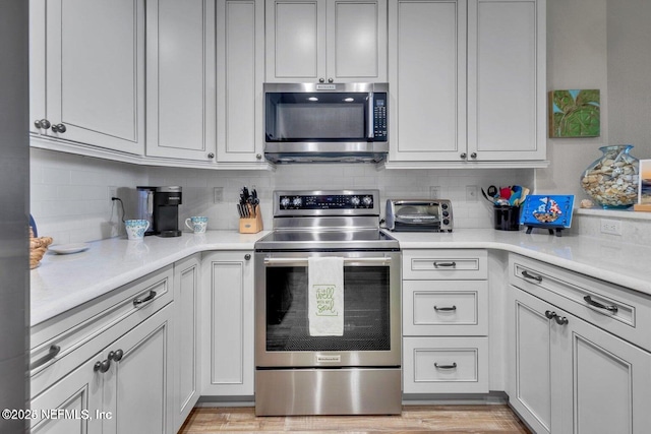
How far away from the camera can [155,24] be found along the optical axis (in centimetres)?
182

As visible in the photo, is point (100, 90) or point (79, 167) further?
point (79, 167)

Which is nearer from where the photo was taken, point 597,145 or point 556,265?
point 556,265

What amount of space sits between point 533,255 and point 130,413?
1638mm

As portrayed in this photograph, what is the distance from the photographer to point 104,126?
57.9 inches

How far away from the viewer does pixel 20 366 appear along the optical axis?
57cm

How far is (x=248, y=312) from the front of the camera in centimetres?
182

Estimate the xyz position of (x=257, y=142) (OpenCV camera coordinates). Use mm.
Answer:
(-417, -458, 2125)

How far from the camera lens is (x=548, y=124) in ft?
7.32

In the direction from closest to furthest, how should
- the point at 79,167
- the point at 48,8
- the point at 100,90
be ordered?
the point at 48,8, the point at 100,90, the point at 79,167

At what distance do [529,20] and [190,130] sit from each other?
213cm

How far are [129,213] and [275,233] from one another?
3.04ft

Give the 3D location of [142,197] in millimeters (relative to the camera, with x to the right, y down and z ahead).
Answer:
(-1089, -115, 2057)

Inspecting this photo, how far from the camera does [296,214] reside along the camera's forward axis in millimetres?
2330

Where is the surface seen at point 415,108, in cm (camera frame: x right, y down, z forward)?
(55, -66, 211)

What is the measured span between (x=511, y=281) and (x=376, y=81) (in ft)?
4.44

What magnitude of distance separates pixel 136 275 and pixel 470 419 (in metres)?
1.74

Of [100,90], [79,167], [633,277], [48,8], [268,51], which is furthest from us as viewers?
[268,51]

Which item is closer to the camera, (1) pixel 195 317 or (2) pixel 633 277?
(2) pixel 633 277

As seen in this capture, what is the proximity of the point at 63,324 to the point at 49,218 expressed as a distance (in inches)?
38.7

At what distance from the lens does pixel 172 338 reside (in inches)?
58.1

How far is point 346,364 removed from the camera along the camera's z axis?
179 cm

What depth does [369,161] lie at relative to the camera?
236cm
